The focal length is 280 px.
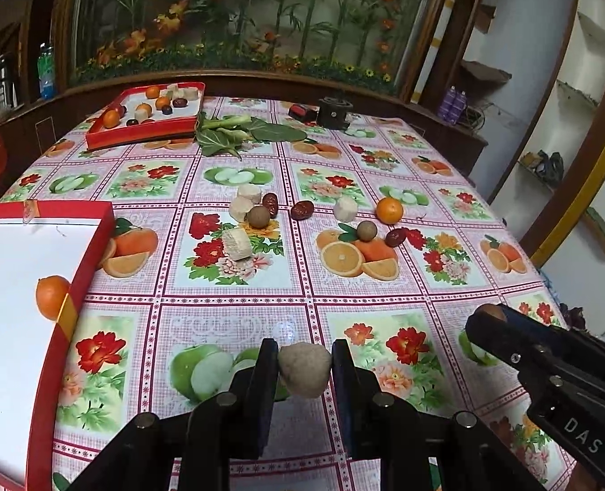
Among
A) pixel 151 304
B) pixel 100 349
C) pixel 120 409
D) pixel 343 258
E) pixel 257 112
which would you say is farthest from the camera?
pixel 257 112

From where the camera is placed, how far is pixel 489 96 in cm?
124.9

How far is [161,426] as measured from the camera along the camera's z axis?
0.189 feet

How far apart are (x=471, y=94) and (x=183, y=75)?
1.55 meters

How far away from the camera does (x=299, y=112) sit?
1.760 ft

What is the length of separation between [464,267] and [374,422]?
0.957 feet

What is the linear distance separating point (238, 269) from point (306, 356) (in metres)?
0.13

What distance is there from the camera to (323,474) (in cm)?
12.1

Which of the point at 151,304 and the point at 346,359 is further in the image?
the point at 151,304

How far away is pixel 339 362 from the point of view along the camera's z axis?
9.3 centimetres

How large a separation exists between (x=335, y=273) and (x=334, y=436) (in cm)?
14.0

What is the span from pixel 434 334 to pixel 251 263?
0.17 meters

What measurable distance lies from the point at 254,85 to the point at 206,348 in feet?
3.97

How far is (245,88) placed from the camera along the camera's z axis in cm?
107.4

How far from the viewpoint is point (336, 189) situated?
0.36 meters

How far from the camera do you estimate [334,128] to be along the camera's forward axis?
54.6 cm

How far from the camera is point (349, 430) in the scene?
0.06 m

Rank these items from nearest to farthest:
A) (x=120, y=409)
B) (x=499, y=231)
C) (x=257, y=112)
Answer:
1. (x=120, y=409)
2. (x=499, y=231)
3. (x=257, y=112)

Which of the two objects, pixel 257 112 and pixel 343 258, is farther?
pixel 257 112

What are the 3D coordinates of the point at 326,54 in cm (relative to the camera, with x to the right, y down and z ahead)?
(11.6, -96.1, 113.6)

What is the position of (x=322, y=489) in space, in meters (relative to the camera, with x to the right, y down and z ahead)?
(0.012, 0.140, 0.113)

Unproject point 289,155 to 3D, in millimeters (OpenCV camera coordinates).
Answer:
(-19, -135, 400)

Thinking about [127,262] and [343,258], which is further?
[343,258]
